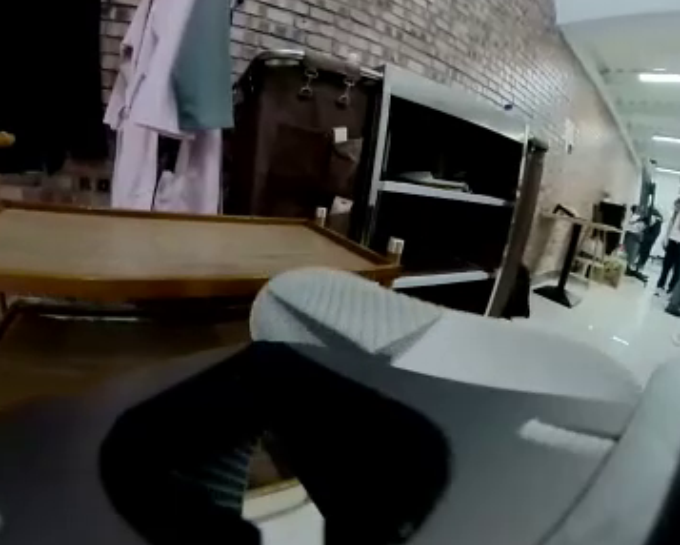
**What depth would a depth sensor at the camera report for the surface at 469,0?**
Looks like 4 ft.

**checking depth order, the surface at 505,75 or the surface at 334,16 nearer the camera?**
It's the surface at 334,16.

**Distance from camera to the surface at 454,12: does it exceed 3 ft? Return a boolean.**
True

